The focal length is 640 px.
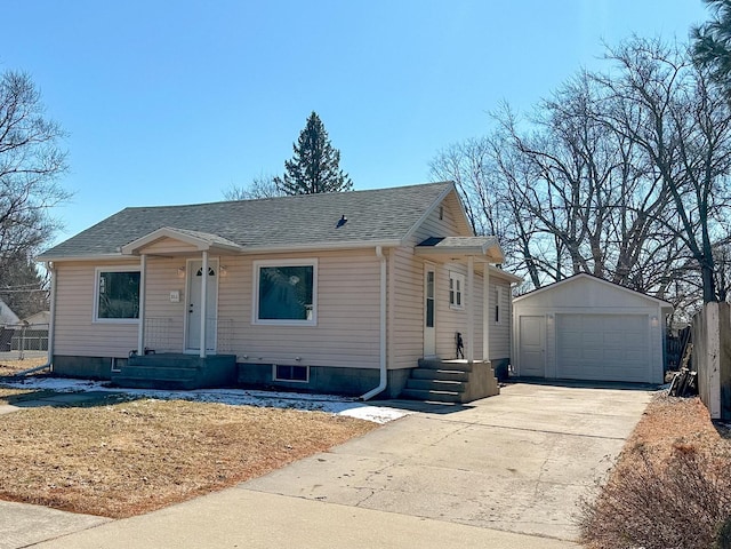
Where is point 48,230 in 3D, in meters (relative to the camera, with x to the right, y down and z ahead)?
(-12.75, -1.77, 25.66)

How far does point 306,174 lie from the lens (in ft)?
143

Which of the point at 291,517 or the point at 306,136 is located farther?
the point at 306,136

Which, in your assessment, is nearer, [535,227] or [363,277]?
[363,277]

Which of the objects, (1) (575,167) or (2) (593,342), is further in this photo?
(1) (575,167)

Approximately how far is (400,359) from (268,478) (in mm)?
6546

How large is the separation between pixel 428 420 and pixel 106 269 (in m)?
9.29

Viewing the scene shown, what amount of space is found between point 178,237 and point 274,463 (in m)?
7.20

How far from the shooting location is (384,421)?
9.65 metres

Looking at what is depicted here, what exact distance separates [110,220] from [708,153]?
20686 mm

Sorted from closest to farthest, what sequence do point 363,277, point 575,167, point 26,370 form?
point 363,277 < point 26,370 < point 575,167

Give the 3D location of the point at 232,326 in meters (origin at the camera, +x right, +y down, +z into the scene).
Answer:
(-2.88, 1.13, 13.81)

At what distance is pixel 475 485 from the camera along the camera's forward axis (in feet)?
21.0

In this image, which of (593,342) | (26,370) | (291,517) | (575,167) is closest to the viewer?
(291,517)

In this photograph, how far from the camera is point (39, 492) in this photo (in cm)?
551

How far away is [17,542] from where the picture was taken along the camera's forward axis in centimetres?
433

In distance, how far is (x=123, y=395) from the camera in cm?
1152

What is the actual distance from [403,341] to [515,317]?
28.0ft

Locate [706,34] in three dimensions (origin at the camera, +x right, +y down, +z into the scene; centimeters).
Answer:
(431, -302, 805)

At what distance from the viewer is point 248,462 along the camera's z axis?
6.93 metres

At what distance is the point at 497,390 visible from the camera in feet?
47.1

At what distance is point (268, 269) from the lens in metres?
13.6

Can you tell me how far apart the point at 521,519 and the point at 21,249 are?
85.9 feet
